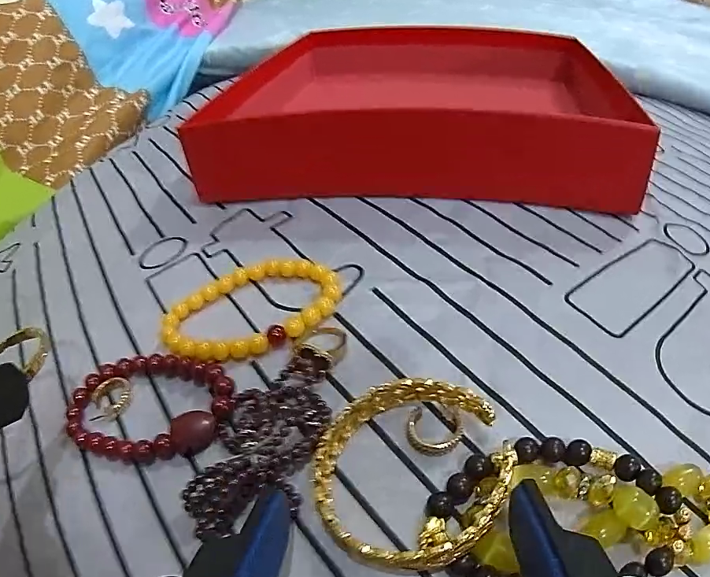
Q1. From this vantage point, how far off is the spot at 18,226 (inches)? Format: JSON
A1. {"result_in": 12.2}

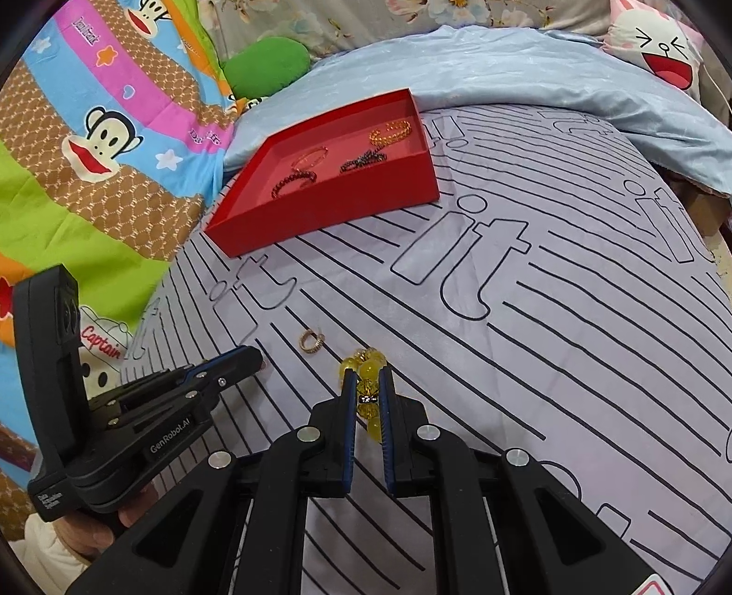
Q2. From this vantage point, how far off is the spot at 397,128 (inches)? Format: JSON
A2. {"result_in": 14.1}

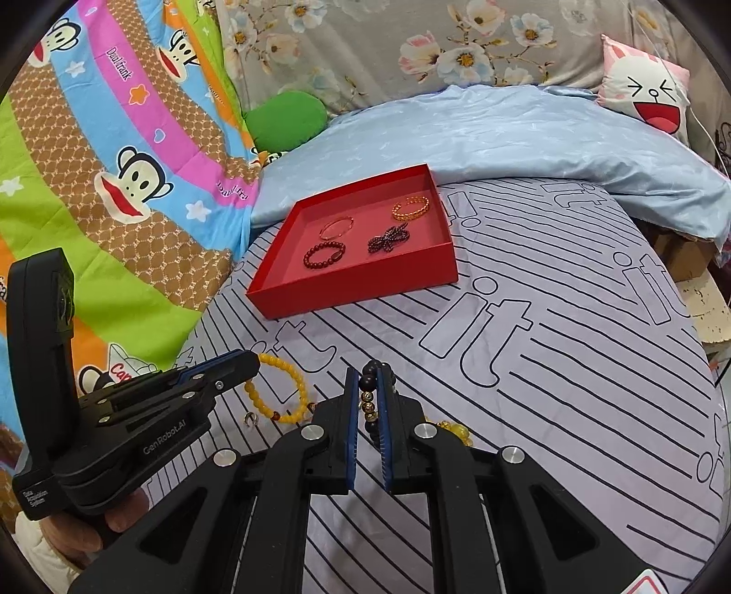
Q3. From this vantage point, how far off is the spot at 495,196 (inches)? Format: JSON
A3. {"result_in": 14.5}

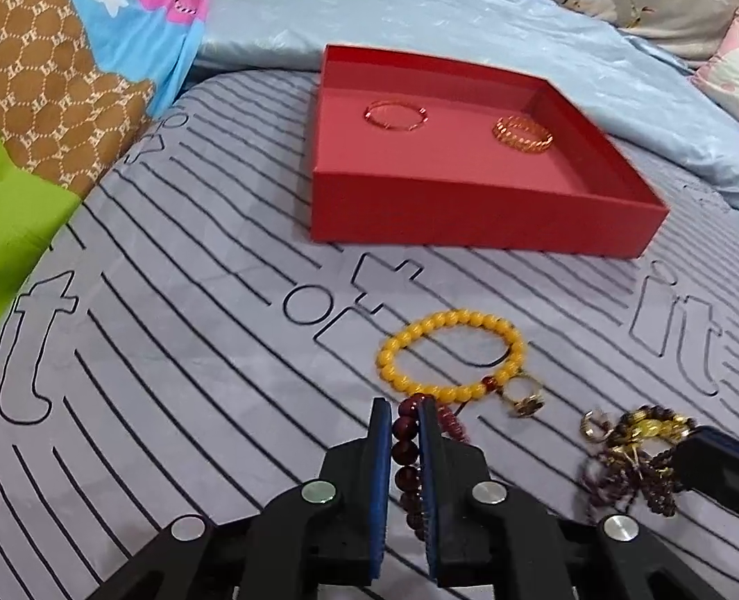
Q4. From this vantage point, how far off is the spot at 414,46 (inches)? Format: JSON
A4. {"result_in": 16.9}

